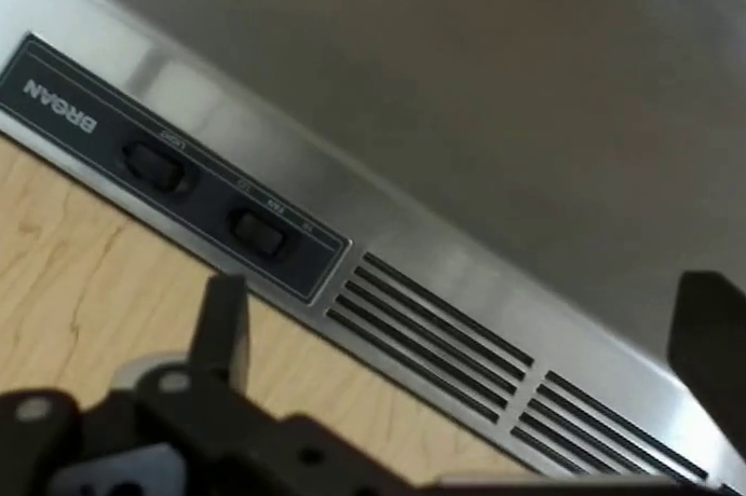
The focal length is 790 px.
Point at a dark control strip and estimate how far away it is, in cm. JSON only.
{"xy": [209, 193], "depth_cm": 29.9}
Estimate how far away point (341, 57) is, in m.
0.282
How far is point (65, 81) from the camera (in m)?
0.294
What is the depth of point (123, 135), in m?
0.296
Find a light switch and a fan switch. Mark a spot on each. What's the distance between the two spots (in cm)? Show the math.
Light switch: pixel (154, 166), depth ≈ 29.6 cm
Fan switch: pixel (257, 234), depth ≈ 29.8 cm
Difference across the image ≈ 4.6 cm
Depth difference = 29.8 - 29.6 = 0.2 cm
Straight-line distance = √(difference across the image² + depth difference²) = √(4.6² + 0.2²) = 4.6 cm
